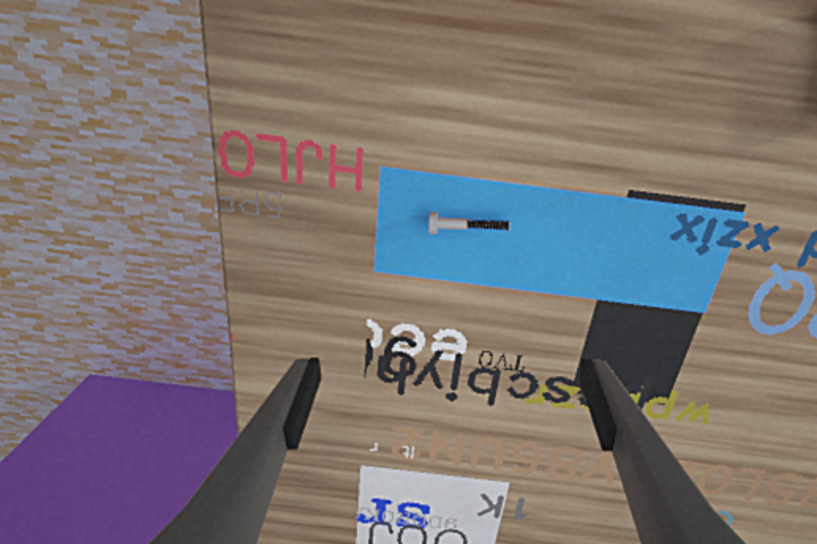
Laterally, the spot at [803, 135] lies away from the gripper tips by 4 inches right.
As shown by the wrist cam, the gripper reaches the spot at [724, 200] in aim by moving up.
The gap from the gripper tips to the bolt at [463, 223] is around 3 inches.
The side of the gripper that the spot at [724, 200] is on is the right.
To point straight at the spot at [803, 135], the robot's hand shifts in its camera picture up.
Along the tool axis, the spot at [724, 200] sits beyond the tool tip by 3 inches.
